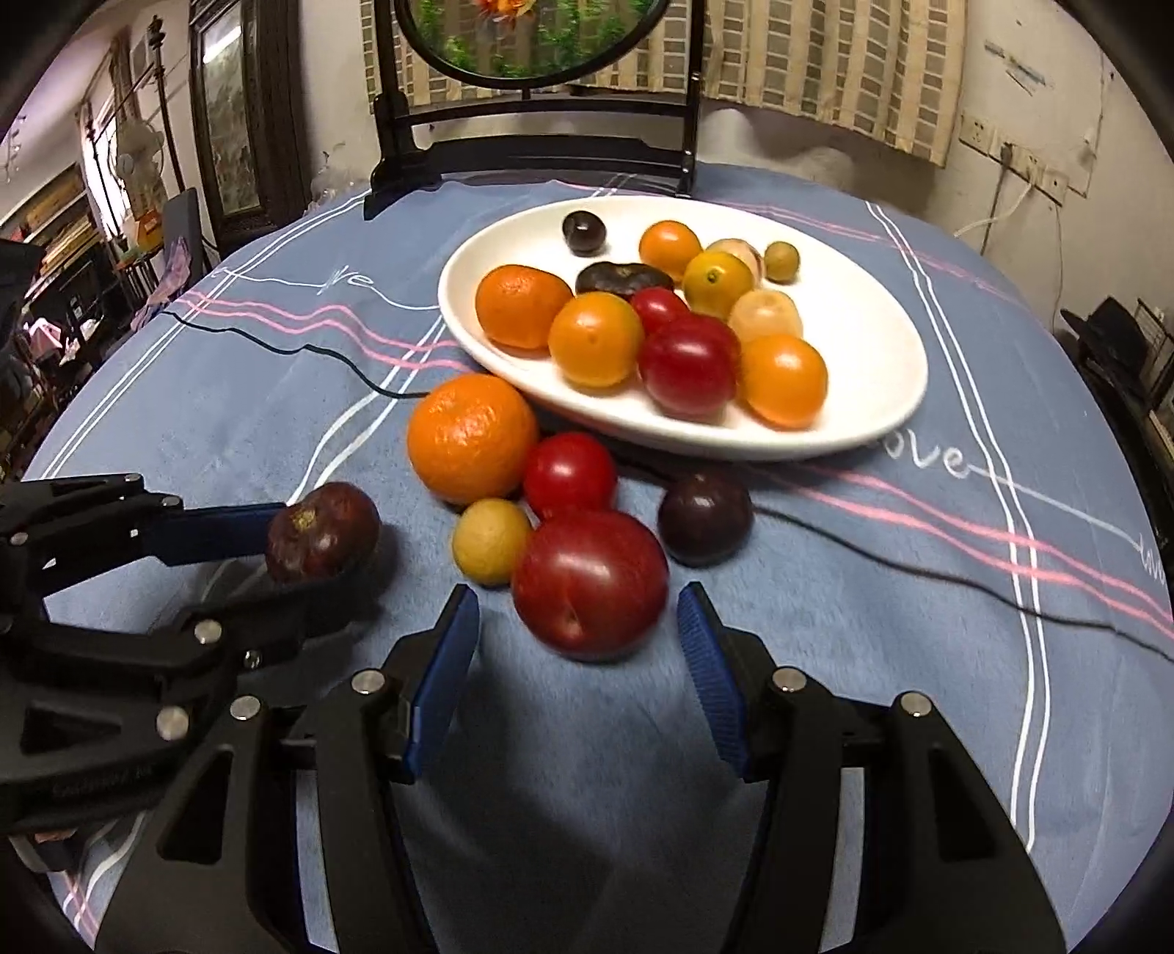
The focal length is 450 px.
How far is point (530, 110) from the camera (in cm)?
34.4
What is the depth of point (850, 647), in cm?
11.6
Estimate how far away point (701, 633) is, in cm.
9.7
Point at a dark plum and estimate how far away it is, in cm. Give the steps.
Location: (704, 517)
Opposite edges: (705, 473), (705, 567)
Span in pixels = 567 - 473 = 94 px
Physical span ≈ 2.9 cm
Depth = focal length × physical span / span in pixels = 450 × 2.9 / 94 = 13.9 cm
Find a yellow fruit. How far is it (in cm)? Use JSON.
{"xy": [489, 541], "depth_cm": 12.8}
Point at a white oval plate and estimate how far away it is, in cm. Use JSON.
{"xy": [880, 352], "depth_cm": 19.2}
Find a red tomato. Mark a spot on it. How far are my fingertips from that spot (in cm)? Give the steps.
Where the fingertips would meet: pixel (584, 603), depth ≈ 12.9 cm
Red tomato: pixel (571, 473), depth ≈ 13.6 cm
Ahead = object depth - fingertip depth = 13.6 - 12.9 = 0.7 cm
Right of the fingertips ≈ -0.4 cm
Down from the fingertips ≈ -3.8 cm
Distance = √(ahead² + right² + down²) = √(0.7² + (-0.4)² + (-3.8)²) = 3.9 cm
